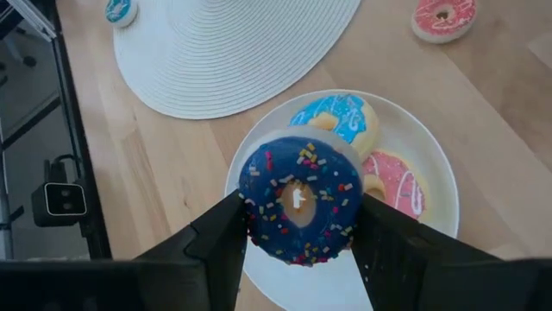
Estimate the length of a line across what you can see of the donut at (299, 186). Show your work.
True span ≈ 4.5 cm
Edge pixels: (300, 127), (300, 264)
Span in the image = 264 - 127 = 137 px
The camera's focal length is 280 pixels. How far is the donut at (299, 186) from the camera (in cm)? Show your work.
Distance = focal length × true span / span in the image = 280 × 4.5 / 137 = 9.2 cm
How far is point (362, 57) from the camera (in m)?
0.273
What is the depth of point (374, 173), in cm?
21.8
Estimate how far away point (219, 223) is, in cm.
7.4
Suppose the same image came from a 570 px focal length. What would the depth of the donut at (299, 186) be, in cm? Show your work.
Distance = focal length × true span / span in the image = 570 × 4.5 / 137 = 18.7 cm
